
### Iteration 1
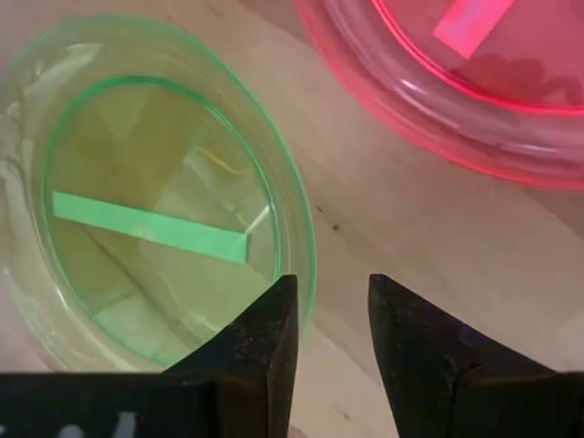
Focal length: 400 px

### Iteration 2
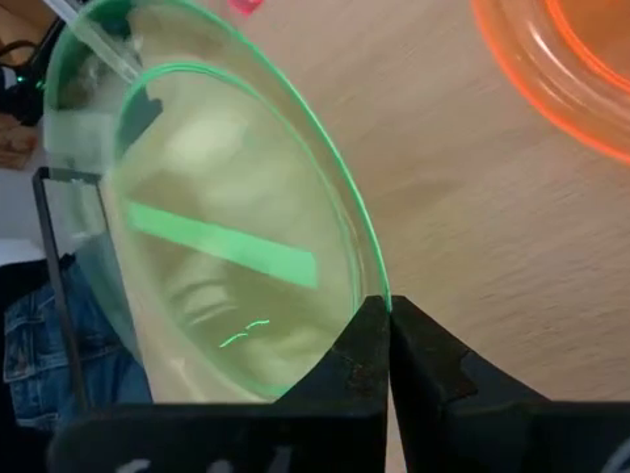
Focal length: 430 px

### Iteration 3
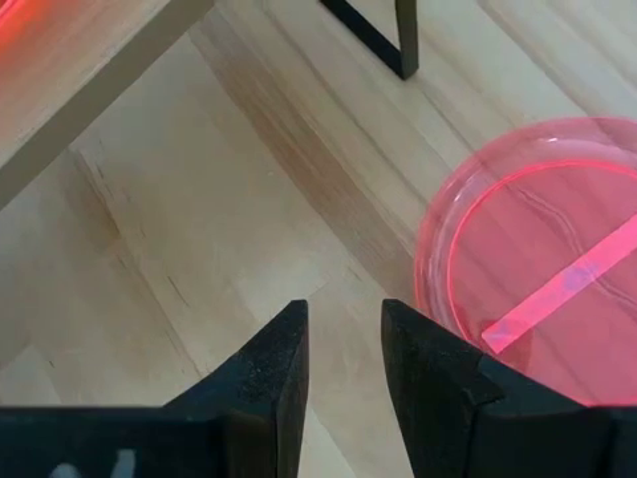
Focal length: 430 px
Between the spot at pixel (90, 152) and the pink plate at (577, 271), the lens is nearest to the pink plate at (577, 271).
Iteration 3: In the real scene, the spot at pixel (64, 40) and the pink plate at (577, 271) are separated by 0.241 m, point to point.
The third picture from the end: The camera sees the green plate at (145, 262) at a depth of 0.171 m.
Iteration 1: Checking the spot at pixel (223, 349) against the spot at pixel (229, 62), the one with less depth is the spot at pixel (223, 349).
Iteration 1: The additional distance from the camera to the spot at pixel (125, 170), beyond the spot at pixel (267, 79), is 0.031 m.
